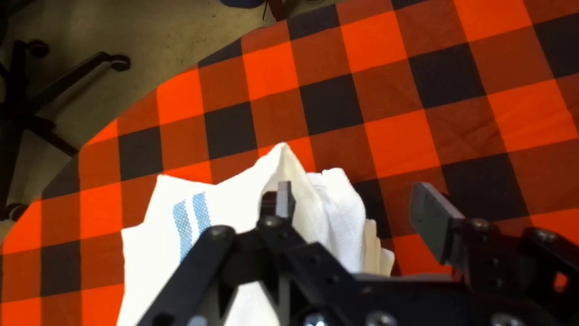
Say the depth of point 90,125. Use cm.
approx. 121.8 cm

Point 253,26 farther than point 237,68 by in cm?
approx. 85.2 cm

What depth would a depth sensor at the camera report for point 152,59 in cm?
approx. 120.7 cm

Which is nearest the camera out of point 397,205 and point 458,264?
point 458,264

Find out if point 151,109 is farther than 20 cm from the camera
yes

